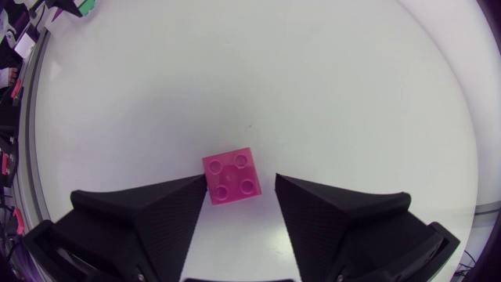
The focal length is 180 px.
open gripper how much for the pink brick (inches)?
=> 1.3 inches
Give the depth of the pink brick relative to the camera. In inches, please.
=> 4.4 inches
